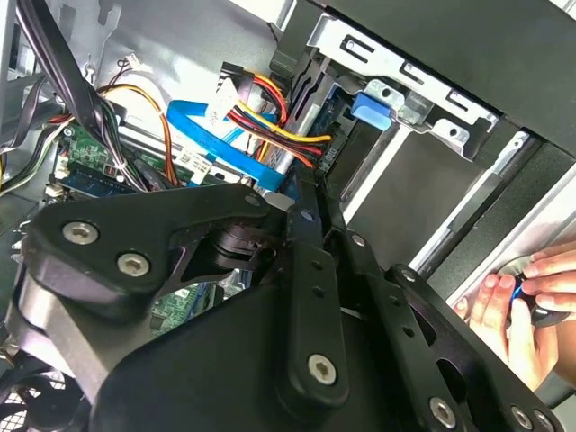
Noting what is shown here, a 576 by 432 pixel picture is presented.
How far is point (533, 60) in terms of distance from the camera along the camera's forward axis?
127mm

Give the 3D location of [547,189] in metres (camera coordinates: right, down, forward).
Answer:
(0.112, -0.011, 0.151)

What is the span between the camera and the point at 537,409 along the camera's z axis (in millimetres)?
82

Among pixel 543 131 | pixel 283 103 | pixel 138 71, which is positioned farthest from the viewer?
pixel 138 71

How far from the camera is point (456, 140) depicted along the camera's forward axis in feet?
0.51

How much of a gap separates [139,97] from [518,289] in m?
0.41

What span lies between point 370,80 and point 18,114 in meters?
0.20

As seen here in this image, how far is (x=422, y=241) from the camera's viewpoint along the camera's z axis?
0.18 m

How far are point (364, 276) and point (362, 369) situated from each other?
3.1cm

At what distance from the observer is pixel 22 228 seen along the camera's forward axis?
29.9cm

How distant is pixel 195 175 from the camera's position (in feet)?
0.87

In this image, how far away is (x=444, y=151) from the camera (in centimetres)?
21.4

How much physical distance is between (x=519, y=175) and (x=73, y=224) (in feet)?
0.53

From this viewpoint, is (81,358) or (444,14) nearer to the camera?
(81,358)

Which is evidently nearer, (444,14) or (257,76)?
(444,14)

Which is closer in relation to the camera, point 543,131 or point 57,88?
point 543,131

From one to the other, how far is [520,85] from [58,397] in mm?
410

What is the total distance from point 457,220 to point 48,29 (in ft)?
0.66

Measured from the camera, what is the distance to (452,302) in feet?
0.60

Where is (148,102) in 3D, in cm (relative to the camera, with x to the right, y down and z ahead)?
(-11.0, -9.0, 28.4)

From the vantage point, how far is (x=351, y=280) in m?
0.11

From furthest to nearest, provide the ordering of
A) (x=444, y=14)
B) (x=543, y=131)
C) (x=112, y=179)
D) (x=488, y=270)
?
(x=488, y=270) → (x=112, y=179) → (x=543, y=131) → (x=444, y=14)

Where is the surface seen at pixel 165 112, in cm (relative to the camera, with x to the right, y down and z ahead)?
(-10.0, -8.4, 29.5)
